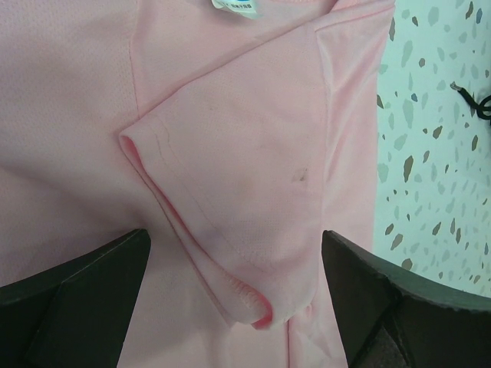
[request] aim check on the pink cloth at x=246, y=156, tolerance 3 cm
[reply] yes
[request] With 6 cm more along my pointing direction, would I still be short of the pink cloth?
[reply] no
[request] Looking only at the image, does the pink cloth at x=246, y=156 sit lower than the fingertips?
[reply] no
